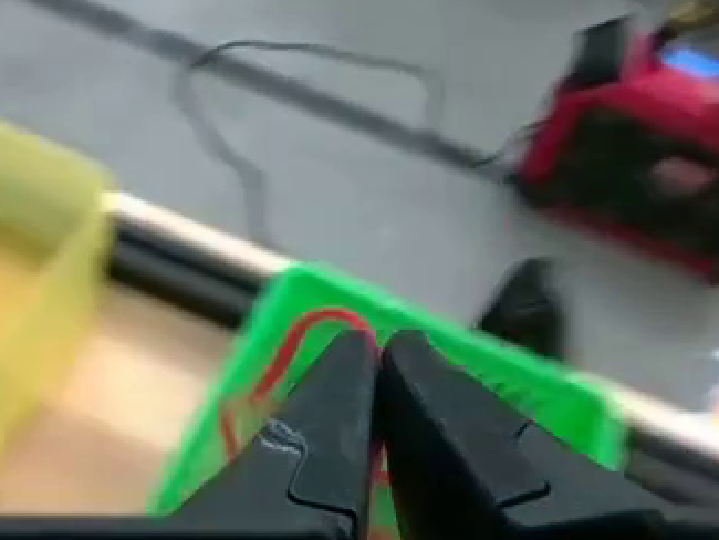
The estimated depth of the spot at x=295, y=175 from the camera is 1.5m.
Depth-wise, of the spot at x=642, y=7 and the spot at x=102, y=395, the nearer is the spot at x=102, y=395.
Seen from the camera, the spot at x=259, y=71 lies at a depth of 1.7m.
Measured from the camera, the spot at x=335, y=1 is 1.9m away.
From the camera's viewpoint, the farther of the spot at x=401, y=129 and the spot at x=631, y=463 is the spot at x=401, y=129.
A straight line from the spot at x=259, y=71 to the spot at x=401, y=129 would be 0.4m long.
